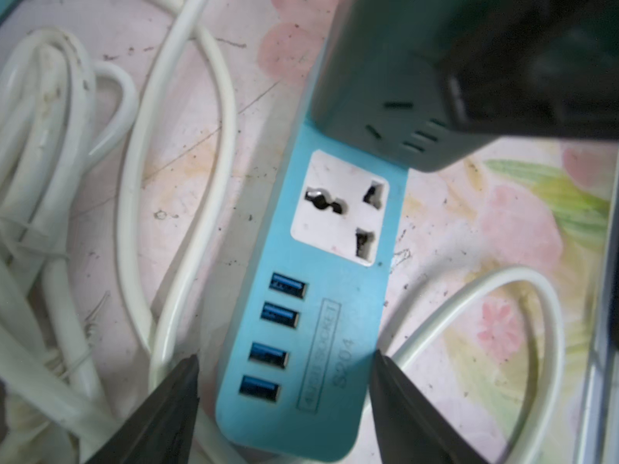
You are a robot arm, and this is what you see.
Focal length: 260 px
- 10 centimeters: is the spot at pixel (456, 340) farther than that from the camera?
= Yes
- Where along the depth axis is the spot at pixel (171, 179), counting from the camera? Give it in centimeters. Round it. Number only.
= 11
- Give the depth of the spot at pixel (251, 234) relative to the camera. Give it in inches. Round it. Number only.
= 5
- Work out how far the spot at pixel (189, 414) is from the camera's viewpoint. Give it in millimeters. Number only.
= 85
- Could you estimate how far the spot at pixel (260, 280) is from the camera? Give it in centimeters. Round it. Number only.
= 9
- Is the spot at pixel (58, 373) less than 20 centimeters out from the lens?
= Yes
